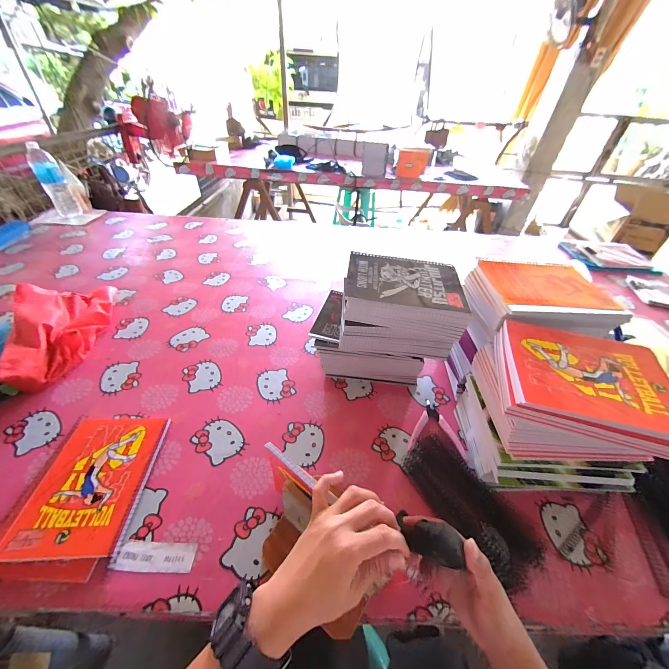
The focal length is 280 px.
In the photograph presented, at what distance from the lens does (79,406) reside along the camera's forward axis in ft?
1.752

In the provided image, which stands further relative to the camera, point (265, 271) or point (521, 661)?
point (265, 271)

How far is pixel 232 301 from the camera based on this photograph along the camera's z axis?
0.792 meters

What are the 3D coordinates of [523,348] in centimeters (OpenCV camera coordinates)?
(26.6, 2.0, 39.8)

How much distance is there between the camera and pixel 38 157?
1036mm

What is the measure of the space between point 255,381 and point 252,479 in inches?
7.80

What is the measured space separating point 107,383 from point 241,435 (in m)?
0.311

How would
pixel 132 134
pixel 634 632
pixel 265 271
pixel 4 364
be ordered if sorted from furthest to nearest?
pixel 132 134, pixel 265 271, pixel 4 364, pixel 634 632

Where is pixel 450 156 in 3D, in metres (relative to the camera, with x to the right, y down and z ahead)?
(0.942, -1.450, 2.302)

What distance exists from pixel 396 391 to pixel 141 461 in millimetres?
469

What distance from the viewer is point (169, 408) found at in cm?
53.8

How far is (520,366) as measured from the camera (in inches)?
14.83

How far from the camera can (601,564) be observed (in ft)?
1.296

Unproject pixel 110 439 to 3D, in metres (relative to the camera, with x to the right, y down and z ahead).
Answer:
(-0.378, 0.178, 0.478)

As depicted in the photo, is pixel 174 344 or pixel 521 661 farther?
pixel 174 344

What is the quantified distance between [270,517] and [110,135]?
1.900 meters

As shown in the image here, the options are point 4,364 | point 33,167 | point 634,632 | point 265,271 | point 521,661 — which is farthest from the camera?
point 33,167

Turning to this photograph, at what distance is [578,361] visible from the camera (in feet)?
1.262

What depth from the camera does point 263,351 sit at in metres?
0.659

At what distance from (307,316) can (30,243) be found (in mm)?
1055

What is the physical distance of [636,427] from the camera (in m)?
0.329

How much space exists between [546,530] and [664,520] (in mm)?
181

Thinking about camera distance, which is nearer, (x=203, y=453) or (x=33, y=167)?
(x=203, y=453)
